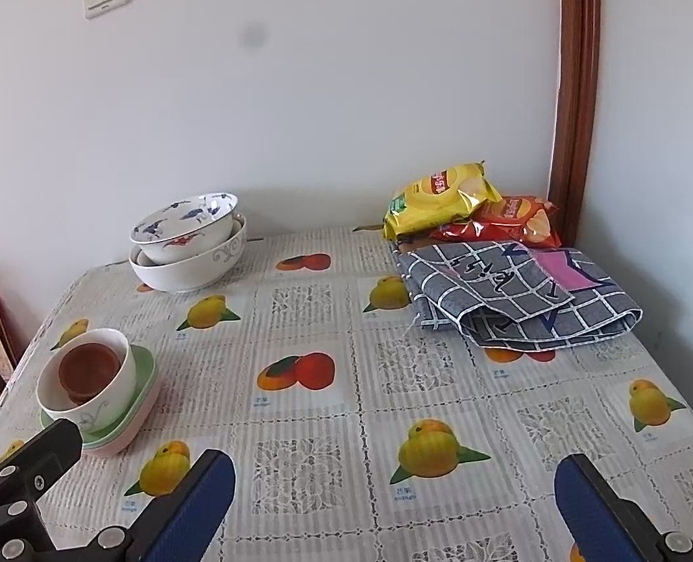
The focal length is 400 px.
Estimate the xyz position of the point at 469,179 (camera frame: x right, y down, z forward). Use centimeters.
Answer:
(18.0, -15.8, 57.3)

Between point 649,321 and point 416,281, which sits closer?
point 416,281

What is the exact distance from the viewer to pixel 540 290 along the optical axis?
456mm

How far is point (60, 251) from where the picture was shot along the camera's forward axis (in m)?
0.695

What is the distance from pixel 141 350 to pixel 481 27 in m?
0.714

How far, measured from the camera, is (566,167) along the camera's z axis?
674mm

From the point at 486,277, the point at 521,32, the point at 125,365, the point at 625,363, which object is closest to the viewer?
the point at 125,365

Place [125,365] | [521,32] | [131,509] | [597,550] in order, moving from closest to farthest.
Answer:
[597,550] → [131,509] → [125,365] → [521,32]

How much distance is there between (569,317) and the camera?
41.5cm

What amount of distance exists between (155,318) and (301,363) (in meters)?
0.254

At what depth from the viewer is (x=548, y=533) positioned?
23.2 centimetres

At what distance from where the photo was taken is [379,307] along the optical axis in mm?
504

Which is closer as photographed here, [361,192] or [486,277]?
[486,277]

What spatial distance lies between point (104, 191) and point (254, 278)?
0.384m

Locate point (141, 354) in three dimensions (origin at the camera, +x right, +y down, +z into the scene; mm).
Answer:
(-232, 73, 403)

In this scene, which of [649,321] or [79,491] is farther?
[649,321]

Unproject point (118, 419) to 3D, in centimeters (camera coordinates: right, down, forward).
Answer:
(-22.7, 12.3, 32.8)

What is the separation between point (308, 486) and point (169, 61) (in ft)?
2.214

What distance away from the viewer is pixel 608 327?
0.392 meters

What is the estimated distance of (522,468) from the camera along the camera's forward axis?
28.6 centimetres

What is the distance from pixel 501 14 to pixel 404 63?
0.206 metres

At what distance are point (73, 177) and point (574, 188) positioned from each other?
3.198 ft

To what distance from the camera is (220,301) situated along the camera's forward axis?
529 mm
